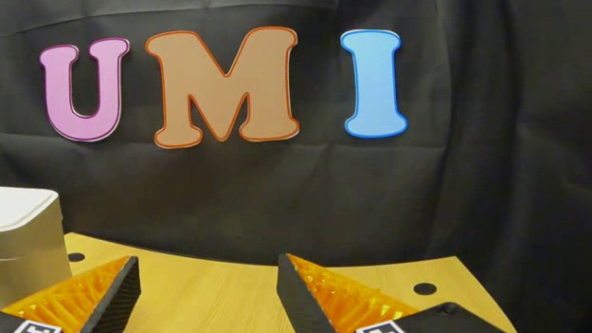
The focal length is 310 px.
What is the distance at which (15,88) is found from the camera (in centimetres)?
58.3

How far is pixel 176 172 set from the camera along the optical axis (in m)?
0.676

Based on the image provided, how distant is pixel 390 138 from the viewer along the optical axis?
2.260ft

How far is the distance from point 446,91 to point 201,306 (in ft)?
2.413

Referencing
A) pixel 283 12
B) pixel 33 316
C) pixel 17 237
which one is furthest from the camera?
pixel 283 12

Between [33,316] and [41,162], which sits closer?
[33,316]

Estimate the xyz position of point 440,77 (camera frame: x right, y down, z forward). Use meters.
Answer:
(0.364, -0.226, 0.672)

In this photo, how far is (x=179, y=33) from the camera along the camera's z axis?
0.611 metres

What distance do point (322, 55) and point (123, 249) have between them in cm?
70.2

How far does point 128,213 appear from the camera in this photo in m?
0.692

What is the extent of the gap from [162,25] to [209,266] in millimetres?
643

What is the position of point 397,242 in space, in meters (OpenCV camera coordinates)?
(0.265, 0.212, 0.741)

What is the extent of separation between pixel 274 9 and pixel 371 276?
2.286ft

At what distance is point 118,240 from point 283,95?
0.591 metres

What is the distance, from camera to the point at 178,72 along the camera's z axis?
2.061 ft

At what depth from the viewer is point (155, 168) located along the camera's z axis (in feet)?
2.201

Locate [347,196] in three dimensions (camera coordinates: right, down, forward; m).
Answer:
(0.120, 0.077, 0.709)

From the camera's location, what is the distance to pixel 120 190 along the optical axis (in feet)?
2.224

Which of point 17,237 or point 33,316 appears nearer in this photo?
point 33,316

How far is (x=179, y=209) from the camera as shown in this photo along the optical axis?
0.695m

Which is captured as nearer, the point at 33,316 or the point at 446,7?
the point at 33,316

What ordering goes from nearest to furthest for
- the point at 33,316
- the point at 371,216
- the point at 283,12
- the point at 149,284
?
the point at 33,316 → the point at 149,284 → the point at 283,12 → the point at 371,216

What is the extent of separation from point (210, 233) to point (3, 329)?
2.261 ft
